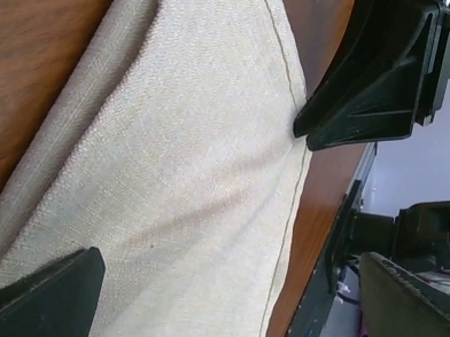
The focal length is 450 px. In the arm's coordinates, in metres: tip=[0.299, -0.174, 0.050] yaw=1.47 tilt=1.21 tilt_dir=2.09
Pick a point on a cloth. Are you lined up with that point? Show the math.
Cloth: at (164, 162)
Going straight down, the gripper lands at: (122, 238)
Gap right in the image ~ 0.029 m
Gap up in the image ~ 0.024 m
Image right, in the arm's axes = (cos(yaw), sin(yaw)) = (cos(1.47), sin(1.47)) = (0.101, 0.995)
Image up, in the arm's axes = (-sin(yaw), cos(yaw)) = (-0.995, 0.101)
Move = gap right * image right + gap up * image up = 0.029 * (0.101, 0.995) + 0.024 * (-0.995, 0.101) = (-0.021, 0.031) m
Target = tip + move = (0.299, -0.174) + (-0.021, 0.031) = (0.278, -0.143) m
Distance to move = sqrt((-0.021)**2 + 0.031**2) = 0.037 m
Lined up (within 0.02 m)? 0.037 >= 0.02, so no
